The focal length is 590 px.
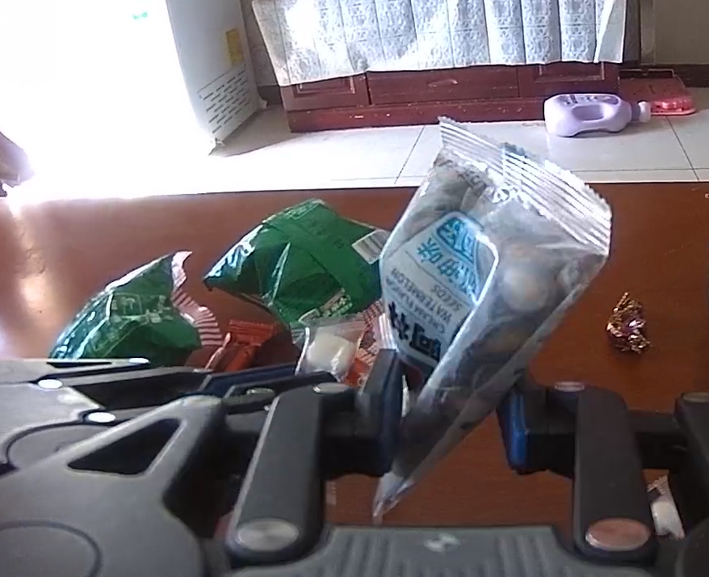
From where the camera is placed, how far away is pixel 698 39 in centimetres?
177.7

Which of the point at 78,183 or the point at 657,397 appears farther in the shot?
the point at 78,183

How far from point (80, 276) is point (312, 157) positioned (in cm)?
142.9

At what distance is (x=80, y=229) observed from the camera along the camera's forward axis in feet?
1.964

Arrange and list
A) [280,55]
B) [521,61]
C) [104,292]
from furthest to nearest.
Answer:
[280,55] → [521,61] → [104,292]

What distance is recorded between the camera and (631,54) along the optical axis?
1.890 meters

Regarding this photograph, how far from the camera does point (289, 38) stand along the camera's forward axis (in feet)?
6.165

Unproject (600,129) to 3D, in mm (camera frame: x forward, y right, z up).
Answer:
(1644, 732, 470)

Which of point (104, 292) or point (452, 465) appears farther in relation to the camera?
point (104, 292)

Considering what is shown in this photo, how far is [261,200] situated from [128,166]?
66.18 inches

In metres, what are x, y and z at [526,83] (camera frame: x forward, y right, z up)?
(1.740, 0.529, 0.637)

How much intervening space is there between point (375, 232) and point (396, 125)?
5.567 ft

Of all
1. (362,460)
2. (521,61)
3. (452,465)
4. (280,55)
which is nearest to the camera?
(362,460)

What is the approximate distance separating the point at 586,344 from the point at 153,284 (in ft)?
0.850

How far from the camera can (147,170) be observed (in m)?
1.996

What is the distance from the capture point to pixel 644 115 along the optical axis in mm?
1614

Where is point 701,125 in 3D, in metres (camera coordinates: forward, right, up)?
(1.578, 1.064, 0.487)

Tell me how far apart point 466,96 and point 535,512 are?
176.1 centimetres

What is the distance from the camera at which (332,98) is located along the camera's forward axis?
78.13 inches

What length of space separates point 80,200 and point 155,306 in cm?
42.5

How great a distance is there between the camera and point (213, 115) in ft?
6.707

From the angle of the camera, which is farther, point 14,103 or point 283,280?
point 14,103

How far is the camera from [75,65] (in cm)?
189.5
